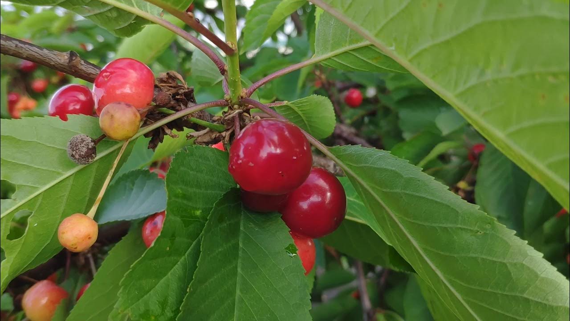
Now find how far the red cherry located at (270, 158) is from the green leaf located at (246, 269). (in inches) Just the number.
1.1
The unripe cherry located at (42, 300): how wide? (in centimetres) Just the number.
1.6
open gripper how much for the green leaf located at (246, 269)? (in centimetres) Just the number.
3.1
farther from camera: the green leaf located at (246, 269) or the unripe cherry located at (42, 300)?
unripe cherry
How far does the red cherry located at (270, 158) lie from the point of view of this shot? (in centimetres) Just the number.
11.8
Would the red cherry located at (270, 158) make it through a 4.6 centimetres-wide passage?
yes
